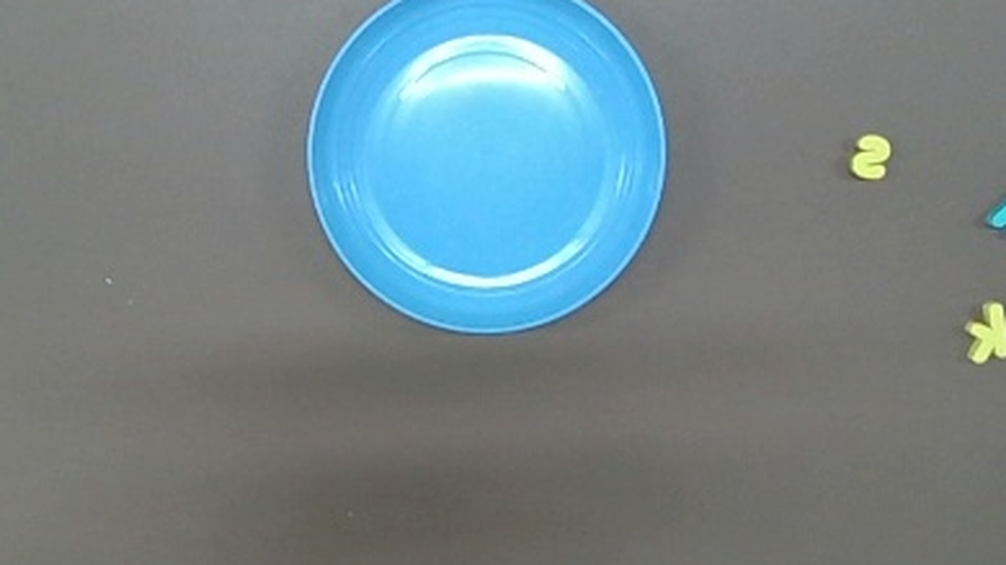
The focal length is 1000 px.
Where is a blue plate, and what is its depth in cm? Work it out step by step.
Pixel: (488, 145)
Edge pixels: (308, 153), (664, 153)
Apparent size = 664 - 308 = 356 px
Physical size ≈ 19.7 cm
Depth = focal length * physical size / apparent size = 1000 * 19.7 / 356 = 55.3 cm
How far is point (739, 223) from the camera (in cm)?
57.8
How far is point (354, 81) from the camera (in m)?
0.56
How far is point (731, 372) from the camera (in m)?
0.59
